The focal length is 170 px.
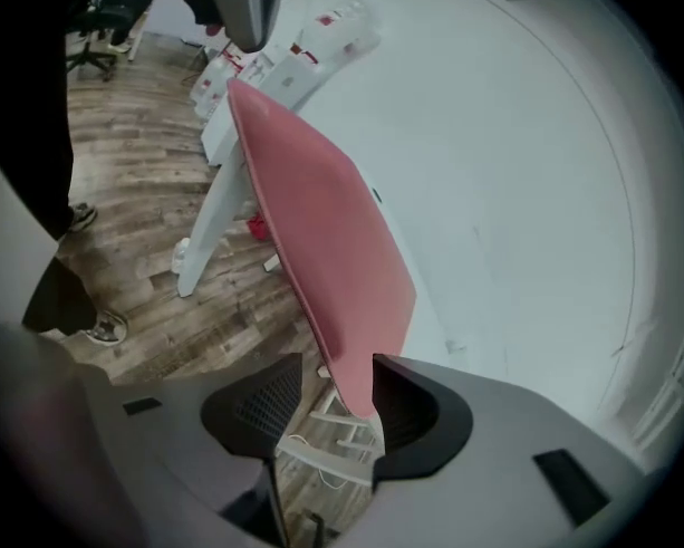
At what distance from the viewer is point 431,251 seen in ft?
2.33

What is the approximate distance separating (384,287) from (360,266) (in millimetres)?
65

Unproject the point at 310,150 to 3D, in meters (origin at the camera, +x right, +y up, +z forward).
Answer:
(-0.047, 0.187, 0.217)

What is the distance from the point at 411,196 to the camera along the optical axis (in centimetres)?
68.0

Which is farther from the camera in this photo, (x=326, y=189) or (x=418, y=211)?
(x=418, y=211)

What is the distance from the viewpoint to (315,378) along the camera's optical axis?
933 millimetres

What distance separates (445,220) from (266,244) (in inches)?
40.26

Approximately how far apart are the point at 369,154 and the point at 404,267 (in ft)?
1.98

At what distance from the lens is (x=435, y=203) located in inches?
25.45

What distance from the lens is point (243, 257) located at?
0.88 m

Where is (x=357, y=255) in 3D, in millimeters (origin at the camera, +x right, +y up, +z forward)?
(20, 24, 210)

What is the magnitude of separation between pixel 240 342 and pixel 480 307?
3.816ft

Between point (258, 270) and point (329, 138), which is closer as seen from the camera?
point (329, 138)

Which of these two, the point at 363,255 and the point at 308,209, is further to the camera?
the point at 363,255

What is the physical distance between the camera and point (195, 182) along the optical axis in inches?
27.97

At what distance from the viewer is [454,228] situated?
64.2 centimetres

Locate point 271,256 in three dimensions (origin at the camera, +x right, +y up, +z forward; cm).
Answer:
(-45.4, 11.4, 103.4)

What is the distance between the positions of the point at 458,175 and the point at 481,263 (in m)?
0.40

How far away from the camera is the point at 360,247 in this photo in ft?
0.76

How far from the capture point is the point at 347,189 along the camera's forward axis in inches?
11.17

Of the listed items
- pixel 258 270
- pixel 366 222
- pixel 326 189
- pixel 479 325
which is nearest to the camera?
pixel 326 189

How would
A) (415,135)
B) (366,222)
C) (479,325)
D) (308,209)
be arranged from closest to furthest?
(308,209)
(366,222)
(415,135)
(479,325)

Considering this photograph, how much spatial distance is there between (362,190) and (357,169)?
0.446 feet
